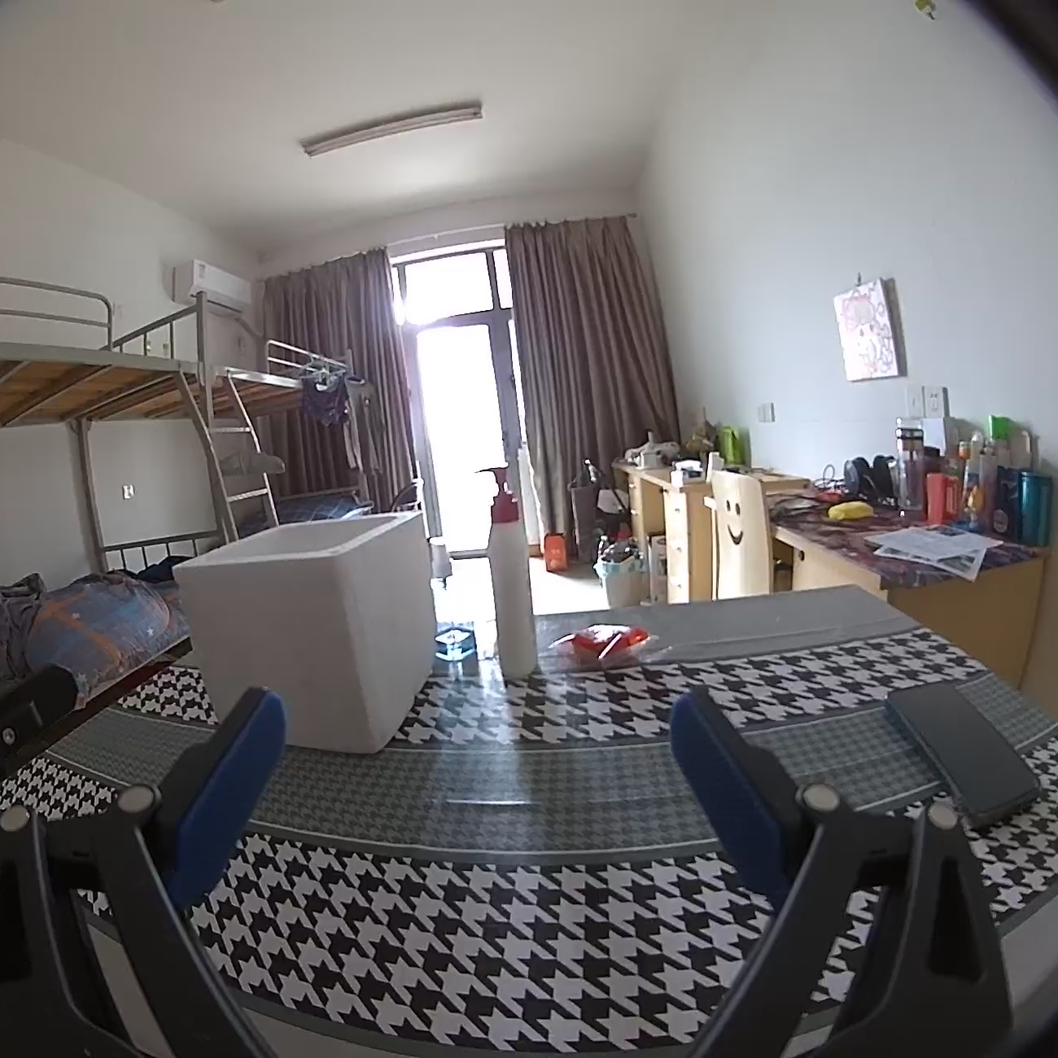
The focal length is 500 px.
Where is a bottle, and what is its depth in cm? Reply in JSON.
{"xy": [509, 553], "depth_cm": 44.9}
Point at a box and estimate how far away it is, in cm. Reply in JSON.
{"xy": [314, 611], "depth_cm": 33.5}
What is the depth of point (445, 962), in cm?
17.5
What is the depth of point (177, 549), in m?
2.62
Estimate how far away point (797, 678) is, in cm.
37.1
